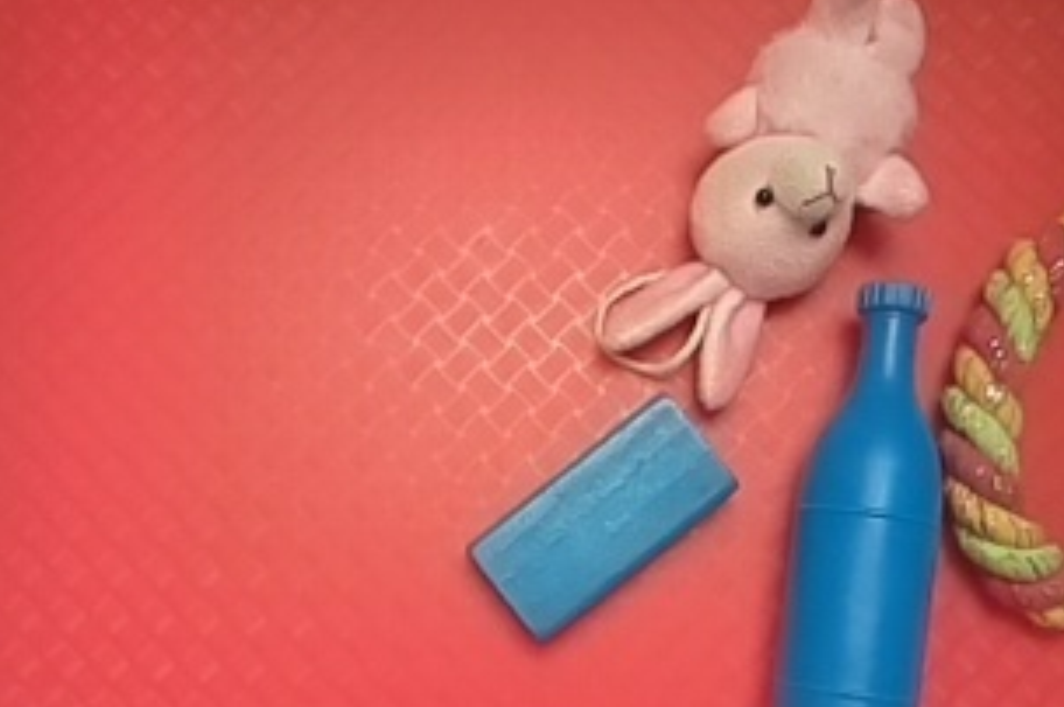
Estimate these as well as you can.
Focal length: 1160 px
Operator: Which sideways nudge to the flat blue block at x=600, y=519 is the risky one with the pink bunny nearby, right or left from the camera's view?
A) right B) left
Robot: A
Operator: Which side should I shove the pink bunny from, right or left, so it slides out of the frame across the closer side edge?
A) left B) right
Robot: A
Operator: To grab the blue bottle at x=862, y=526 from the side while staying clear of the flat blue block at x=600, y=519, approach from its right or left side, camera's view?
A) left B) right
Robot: B
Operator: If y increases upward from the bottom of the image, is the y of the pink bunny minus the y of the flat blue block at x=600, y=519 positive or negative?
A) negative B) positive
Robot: B
